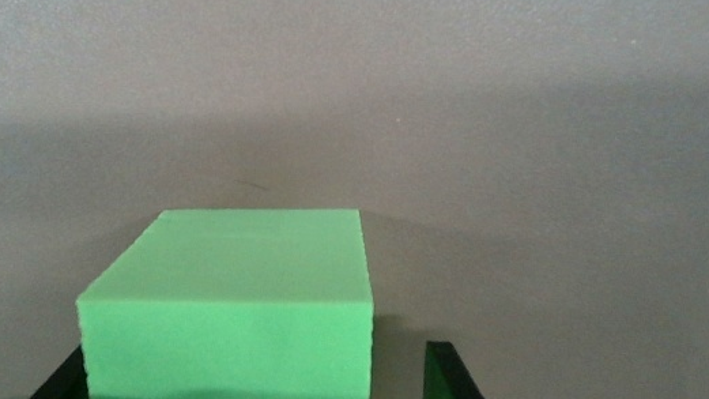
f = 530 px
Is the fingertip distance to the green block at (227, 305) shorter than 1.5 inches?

no

